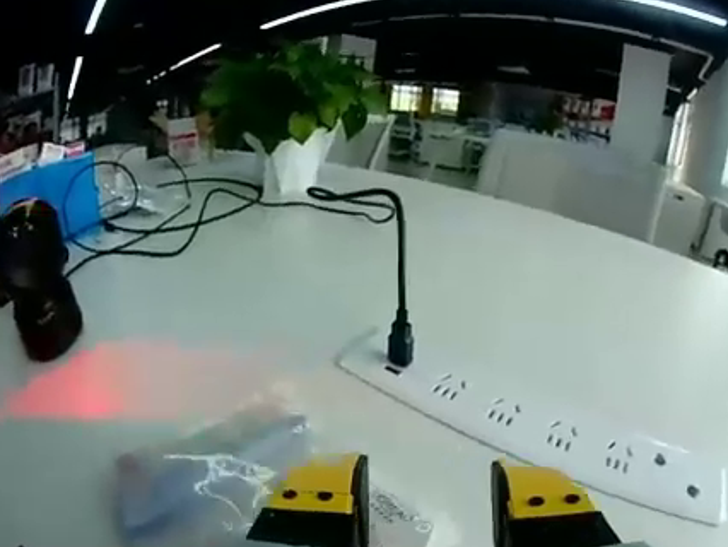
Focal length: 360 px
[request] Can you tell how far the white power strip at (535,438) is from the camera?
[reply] 18.9 centimetres.
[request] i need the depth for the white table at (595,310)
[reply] 32.4 centimetres.
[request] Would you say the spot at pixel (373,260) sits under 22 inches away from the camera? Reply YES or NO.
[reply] YES.
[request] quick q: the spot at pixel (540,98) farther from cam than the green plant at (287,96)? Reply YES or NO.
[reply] YES.
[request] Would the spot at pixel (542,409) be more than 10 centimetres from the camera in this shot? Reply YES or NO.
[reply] YES.
